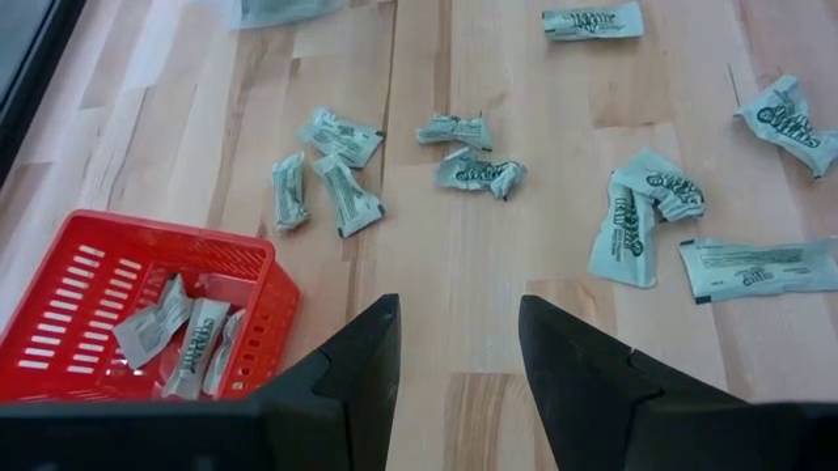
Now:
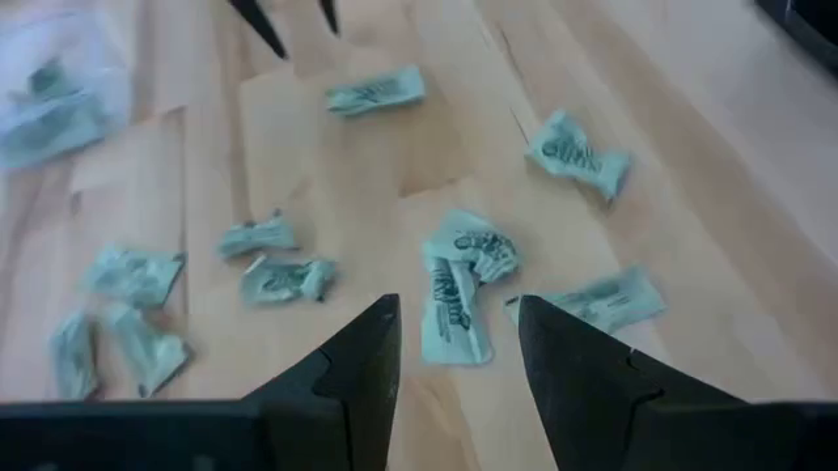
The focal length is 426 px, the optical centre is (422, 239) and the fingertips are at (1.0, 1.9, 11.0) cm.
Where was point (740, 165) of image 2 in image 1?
out of view
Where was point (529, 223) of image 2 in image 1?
[721, 178]
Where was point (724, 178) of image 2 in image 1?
out of view
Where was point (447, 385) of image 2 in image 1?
[607, 297]
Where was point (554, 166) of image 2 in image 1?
[764, 132]
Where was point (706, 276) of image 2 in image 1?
out of view
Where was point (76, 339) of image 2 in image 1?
[294, 178]
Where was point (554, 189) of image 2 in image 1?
[756, 154]
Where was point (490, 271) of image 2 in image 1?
[675, 211]
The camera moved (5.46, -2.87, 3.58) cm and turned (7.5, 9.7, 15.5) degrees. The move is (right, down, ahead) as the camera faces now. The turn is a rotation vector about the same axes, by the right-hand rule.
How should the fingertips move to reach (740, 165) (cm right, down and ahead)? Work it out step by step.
In image 1: out of view, so can't triangulate
Depth by eye ≈ 20.4 cm
Right of the camera ≈ 15.5 cm
Down from the camera ≈ -3.6 cm
From the fingertips = (right, down, depth) - fingertips = (15.5, -3.6, 20.4) - (1.0, 1.9, 11.0) = (14.5, -5.5, 9.4) cm
Between the fingers? no
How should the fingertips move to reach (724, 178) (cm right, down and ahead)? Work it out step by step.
In image 1: out of view, so can't triangulate
Depth by eye ≈ 20.3 cm
Right of the camera ≈ 14.6 cm
Down from the camera ≈ -2.9 cm
From the fingertips = (right, down, depth) - fingertips = (14.6, -2.9, 20.3) - (1.0, 1.9, 11.0) = (13.6, -4.8, 9.3) cm
Between the fingers? no
